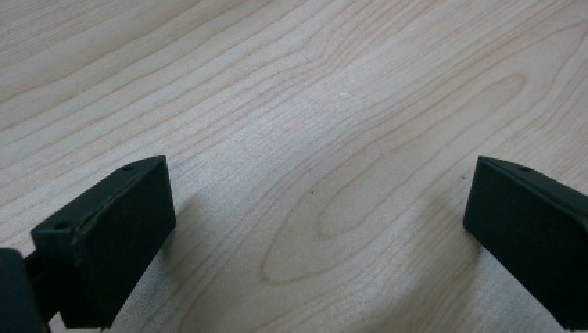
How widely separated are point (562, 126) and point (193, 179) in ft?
0.423

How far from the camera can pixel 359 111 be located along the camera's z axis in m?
0.108

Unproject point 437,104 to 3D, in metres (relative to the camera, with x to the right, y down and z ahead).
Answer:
(0.052, -0.023, 0.110)

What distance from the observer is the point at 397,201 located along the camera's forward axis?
0.094 meters

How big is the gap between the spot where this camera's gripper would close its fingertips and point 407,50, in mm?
61

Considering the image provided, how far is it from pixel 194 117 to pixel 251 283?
60 mm

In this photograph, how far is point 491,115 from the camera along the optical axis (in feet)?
0.353

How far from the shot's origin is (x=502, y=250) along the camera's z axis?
74 millimetres

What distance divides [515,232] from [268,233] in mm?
63

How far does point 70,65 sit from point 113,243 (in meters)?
0.094

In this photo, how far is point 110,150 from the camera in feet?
0.333

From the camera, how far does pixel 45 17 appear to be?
0.418ft

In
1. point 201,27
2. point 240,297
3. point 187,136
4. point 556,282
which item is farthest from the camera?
point 201,27

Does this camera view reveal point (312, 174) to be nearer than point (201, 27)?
Yes

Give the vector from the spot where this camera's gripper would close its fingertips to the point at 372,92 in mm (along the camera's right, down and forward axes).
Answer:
(19, -30, 0)

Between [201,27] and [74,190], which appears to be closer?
[74,190]

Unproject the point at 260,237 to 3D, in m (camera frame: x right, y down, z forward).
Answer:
(-0.010, 0.021, 0.090)

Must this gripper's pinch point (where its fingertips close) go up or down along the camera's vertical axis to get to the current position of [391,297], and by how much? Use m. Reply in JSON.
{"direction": "down", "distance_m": 0.034}

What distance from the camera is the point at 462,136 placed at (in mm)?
104

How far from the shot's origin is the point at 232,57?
0.119 m

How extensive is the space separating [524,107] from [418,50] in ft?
0.145

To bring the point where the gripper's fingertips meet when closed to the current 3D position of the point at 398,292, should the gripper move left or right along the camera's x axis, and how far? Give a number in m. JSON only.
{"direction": "right", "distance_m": 0.019}

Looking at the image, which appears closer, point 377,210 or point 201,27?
point 377,210

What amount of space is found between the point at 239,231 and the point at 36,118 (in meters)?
0.085

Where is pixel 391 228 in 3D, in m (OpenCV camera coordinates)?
(0.029, 0.019, 0.091)

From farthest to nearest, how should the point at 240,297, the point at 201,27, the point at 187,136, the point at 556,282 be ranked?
the point at 201,27, the point at 187,136, the point at 240,297, the point at 556,282

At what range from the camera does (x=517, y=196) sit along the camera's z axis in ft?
0.225
